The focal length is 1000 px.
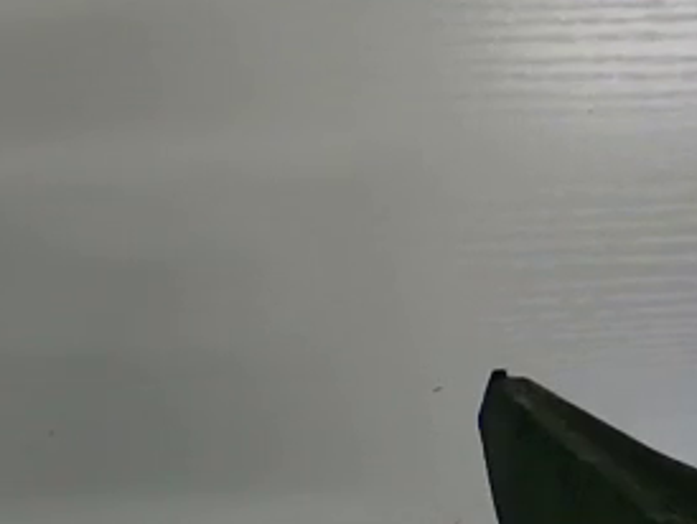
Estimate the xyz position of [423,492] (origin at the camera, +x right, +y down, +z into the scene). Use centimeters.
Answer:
(2.1, 6.5, 28.7)

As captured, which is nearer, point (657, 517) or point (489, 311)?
point (657, 517)

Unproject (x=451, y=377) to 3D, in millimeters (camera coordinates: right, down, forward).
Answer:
(28, 32, 280)

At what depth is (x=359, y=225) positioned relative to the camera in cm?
27.3

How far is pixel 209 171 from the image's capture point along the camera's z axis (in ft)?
0.887

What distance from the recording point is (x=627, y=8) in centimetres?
26.1

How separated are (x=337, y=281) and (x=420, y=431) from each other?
0.160 ft

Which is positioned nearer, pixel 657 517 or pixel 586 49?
pixel 657 517

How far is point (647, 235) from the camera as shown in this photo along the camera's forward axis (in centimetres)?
27.2

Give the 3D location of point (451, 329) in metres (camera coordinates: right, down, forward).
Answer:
(0.027, 0.018, 0.278)

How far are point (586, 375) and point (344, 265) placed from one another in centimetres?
7.2

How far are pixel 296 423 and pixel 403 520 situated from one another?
4.2cm

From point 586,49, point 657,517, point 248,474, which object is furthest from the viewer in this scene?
point 248,474

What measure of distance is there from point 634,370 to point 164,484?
0.136 metres

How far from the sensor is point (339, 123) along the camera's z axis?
0.267m

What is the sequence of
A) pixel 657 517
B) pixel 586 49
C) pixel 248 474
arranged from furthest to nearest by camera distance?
pixel 248 474, pixel 586 49, pixel 657 517

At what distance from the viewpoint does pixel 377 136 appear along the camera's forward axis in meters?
0.268

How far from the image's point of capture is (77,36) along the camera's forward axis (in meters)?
0.264

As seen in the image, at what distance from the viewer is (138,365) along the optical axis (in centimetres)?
28.1

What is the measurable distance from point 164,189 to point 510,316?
3.96 inches

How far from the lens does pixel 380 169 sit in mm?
270

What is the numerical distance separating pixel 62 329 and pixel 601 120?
15.8cm
